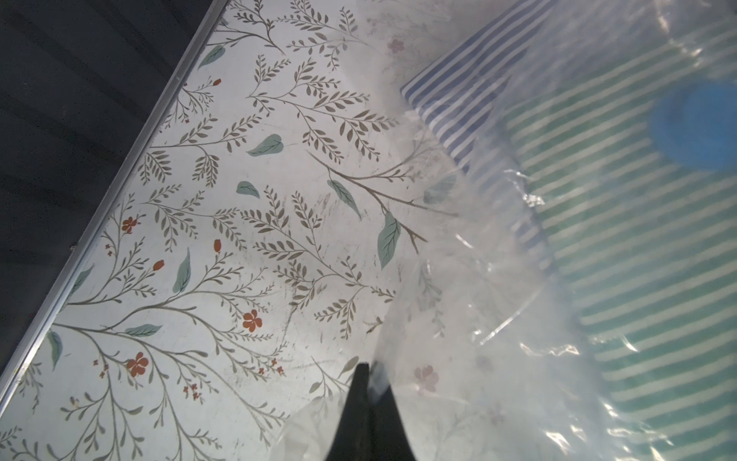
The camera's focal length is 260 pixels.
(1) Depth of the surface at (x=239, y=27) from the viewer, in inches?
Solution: approx. 10.4 in
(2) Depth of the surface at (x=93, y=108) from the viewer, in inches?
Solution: approx. 10.1 in
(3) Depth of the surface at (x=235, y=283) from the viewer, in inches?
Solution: approx. 7.9 in
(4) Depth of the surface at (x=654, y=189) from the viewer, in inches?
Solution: approx. 5.4 in
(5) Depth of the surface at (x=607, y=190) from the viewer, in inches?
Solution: approx. 5.6 in
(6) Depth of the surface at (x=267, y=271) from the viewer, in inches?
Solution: approx. 7.9 in
